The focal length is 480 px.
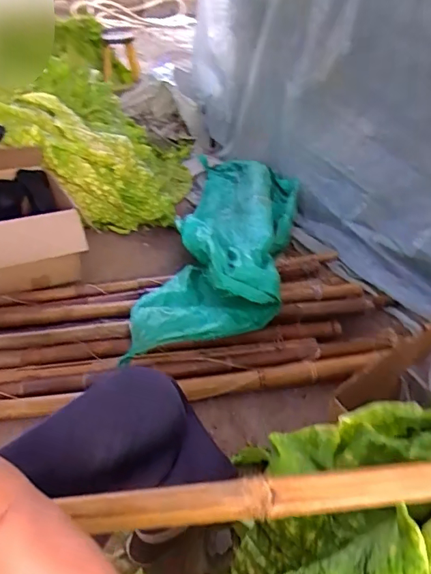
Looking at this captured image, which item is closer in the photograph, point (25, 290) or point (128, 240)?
point (25, 290)

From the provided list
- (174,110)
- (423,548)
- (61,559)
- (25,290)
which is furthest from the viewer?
(174,110)

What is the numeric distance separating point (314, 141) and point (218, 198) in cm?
39.8

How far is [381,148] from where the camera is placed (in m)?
1.451

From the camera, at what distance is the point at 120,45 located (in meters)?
2.251

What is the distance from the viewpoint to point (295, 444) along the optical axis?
0.684 meters

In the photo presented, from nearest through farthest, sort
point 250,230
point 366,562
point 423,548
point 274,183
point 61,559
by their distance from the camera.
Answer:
point 61,559, point 423,548, point 366,562, point 250,230, point 274,183

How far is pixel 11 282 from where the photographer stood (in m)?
1.383

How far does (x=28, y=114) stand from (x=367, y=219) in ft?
3.618

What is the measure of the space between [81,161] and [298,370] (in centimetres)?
93.1

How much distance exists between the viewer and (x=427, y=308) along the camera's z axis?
4.307 feet

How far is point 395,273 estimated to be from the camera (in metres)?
1.409

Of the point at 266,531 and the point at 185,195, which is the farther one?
the point at 185,195

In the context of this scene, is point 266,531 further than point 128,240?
No

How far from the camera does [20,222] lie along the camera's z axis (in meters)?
1.269

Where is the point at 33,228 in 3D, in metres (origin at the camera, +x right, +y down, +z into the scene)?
(-0.492, -0.158, 1.289)

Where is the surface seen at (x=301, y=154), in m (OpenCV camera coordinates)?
(0.303, -0.471, 1.702)

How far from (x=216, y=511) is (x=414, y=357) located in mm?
730

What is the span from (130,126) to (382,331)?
1239 mm

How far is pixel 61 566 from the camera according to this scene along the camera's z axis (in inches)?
11.85

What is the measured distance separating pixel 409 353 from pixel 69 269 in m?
0.984

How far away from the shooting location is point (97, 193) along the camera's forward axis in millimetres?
1555

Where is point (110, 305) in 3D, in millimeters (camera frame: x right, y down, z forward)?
(-284, 50, 1294)
